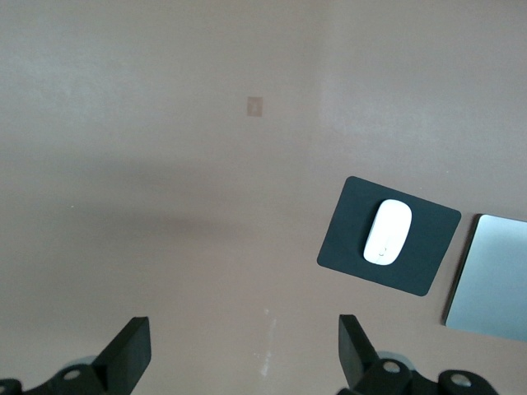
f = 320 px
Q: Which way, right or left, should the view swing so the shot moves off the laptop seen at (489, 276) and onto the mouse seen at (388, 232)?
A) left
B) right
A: A
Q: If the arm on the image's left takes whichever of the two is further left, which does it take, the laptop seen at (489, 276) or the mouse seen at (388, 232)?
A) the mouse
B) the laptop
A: A
